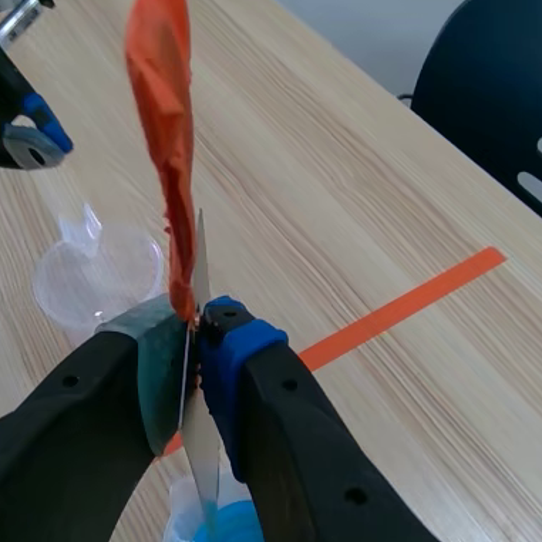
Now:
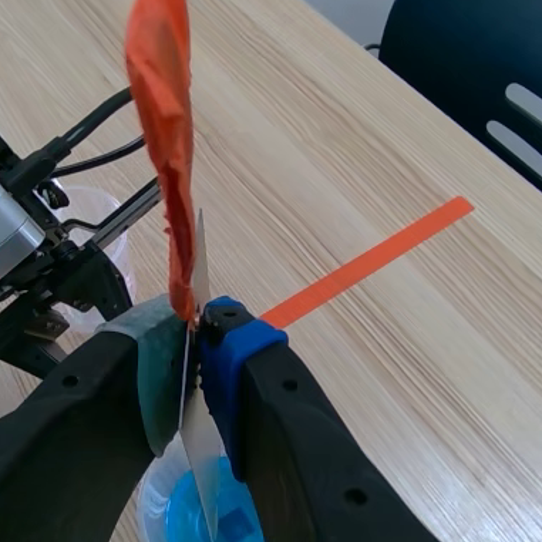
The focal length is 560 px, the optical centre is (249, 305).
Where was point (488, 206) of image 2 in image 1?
[520, 258]
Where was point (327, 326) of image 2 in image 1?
[356, 372]
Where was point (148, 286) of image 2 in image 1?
hidden
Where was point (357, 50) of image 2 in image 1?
[390, 99]
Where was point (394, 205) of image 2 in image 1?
[426, 253]
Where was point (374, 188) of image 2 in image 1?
[406, 236]
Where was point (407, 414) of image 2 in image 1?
[435, 466]
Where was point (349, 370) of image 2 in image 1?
[377, 418]
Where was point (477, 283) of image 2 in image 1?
[508, 335]
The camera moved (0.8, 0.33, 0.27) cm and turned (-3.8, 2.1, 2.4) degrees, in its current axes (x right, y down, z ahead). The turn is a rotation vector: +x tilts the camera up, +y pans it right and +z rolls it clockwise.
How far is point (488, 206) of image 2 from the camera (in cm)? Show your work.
Same point in image 1: (520, 258)
Lens distortion: small
With the camera's turn undone = (520, 258) rotated by (3.8, -2.1, -2.4) degrees = (494, 211)
Disparity in x = 494 - 488 = 6 px, too small to triangulate
Estimated depth ≈ 49.9 cm
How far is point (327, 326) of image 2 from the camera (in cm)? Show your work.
Same point in image 1: (356, 372)
Lens distortion: small
With the camera's turn undone = (356, 372) rotated by (3.8, -2.1, -2.4) degrees = (336, 330)
Disparity in x = 336 - 327 = 9 px, too small to triangulate
Estimated depth ≈ 45.0 cm
